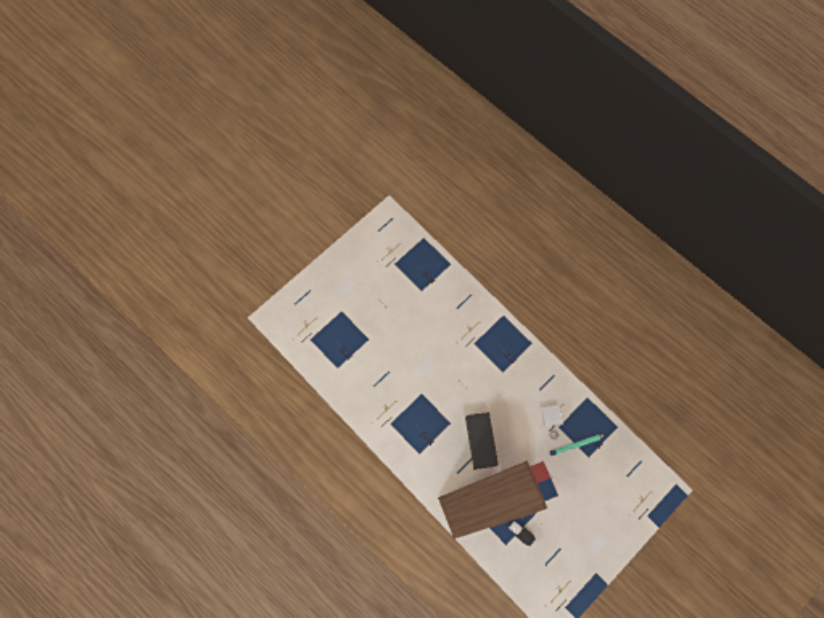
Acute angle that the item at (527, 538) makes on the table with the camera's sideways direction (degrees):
40
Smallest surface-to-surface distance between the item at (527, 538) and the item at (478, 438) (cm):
8.1
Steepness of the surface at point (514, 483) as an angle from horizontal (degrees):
59
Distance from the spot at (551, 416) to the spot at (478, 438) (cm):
11.7
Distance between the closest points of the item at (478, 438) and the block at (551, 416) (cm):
8.2
